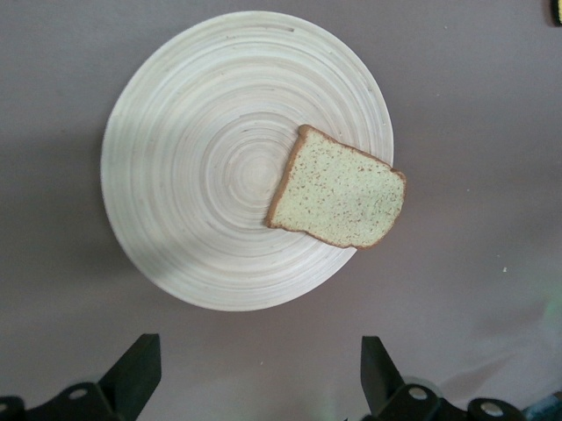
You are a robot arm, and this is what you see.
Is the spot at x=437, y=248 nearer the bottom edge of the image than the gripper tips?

No.

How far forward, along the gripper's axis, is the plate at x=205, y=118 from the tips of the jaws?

Something like 0.164 m.

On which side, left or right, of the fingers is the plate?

left

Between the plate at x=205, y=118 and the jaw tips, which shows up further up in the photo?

The plate at x=205, y=118 is further up in the photo.

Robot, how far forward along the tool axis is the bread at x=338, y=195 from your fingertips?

0.212 m or so.

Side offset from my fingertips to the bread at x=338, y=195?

Best guess: 0.069 m right.

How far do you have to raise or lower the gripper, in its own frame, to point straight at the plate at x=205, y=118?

Move 0.137 m up.

